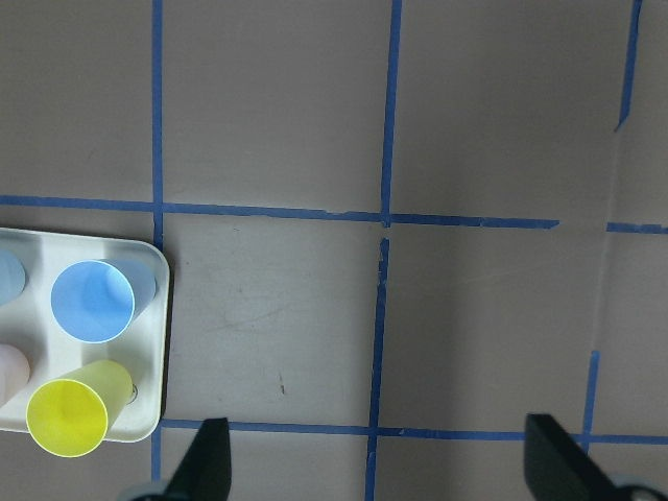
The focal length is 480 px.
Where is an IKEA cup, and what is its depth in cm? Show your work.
Pixel: (13, 273)
Endpoints: (12, 254), (12, 299)
Size in pixels = 299 - 254 = 45 px
Actual size ~ 4.7 cm
Depth = focal length * actual size / size in pixels = 480 * 4.7 / 45 = 50.1 cm
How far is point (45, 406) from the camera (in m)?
0.474
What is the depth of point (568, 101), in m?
0.504
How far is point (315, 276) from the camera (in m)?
0.524
